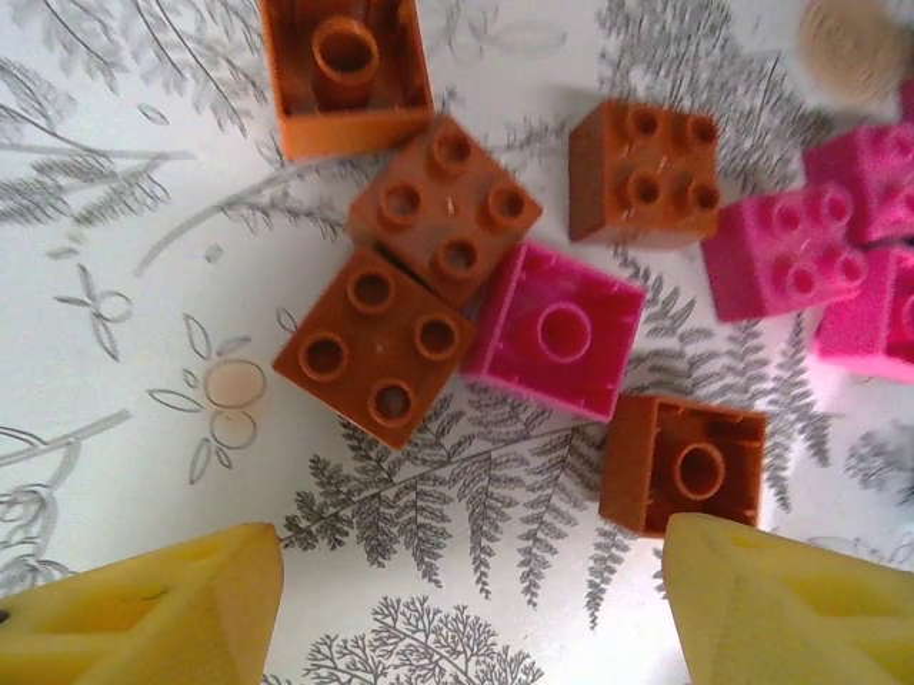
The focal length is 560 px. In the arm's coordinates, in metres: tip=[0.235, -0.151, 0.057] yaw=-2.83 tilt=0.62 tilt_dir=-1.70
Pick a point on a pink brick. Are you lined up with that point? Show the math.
Pink brick: pixel (871, 160)
Going straight down, the gripper lands at: (421, 504)
Gap right in the picture ~ 0.122 m
Gap up in the picture ~ 0.088 m
Picture right, in the arm's axes = (cos(yaw), sin(yaw)) = (cos(-2.83), sin(-2.83)) = (-0.952, -0.307)
Picture up, in the arm's axes = (-sin(yaw), cos(yaw)) = (0.307, -0.952)
Move = gap right * picture right + gap up * picture up = 0.122 * (-0.952, -0.307) + 0.088 * (0.307, -0.952) = (-0.089, -0.121) m
New position = tip + move = (0.235, -0.151) + (-0.089, -0.121) = (0.146, -0.272) m
Distance to move = sqrt((-0.089)**2 + (-0.121)**2) = 0.150 m
Lined up (within 0.02 m)? 0.150 >= 0.02, so no
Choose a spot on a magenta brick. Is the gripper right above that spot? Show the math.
Magenta brick: pixel (557, 324)
Going straight down, the gripper lands at: (421, 504)
Gap right in the picture ~ 0.027 m
Gap up in the picture ~ 0.042 m
Picture right, in the arm's axes = (cos(yaw), sin(yaw)) = (cos(-2.83), sin(-2.83)) = (-0.952, -0.307)
Picture up, in the arm's axes = (-sin(yaw), cos(yaw)) = (0.307, -0.952)
Move = gap right * picture right + gap up * picture up = 0.027 * (-0.952, -0.307) + 0.042 * (0.307, -0.952) = (-0.013, -0.048) m
New position = tip + move = (0.235, -0.151) + (-0.013, -0.048) = (0.222, -0.199) m
Distance to move = sqrt((-0.013)**2 + (-0.048)**2) = 0.050 m
Lined up (within 0.02 m)? 0.050 >= 0.02, so no
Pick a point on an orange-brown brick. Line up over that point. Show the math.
Orange-brown brick: pixel (643, 160)
Going straight down, the gripper lands at: (421, 504)
Gap right in the picture ~ 0.050 m
Gap up in the picture ~ 0.081 m
Picture right, in the arm's axes = (cos(yaw), sin(yaw)) = (cos(-2.83), sin(-2.83)) = (-0.952, -0.307)
Picture up, in the arm's axes = (-sin(yaw), cos(yaw)) = (0.307, -0.952)
Move = gap right * picture right + gap up * picture up = 0.050 * (-0.952, -0.307) + 0.081 * (0.307, -0.952) = (-0.023, -0.092) m
New position = tip + move = (0.235, -0.151) + (-0.023, -0.092) = (0.212, -0.243) m
Distance to move = sqrt((-0.023)**2 + (-0.092)**2) = 0.095 m
Lined up before the move (within 0.02 m)? 0.095 >= 0.02, so no
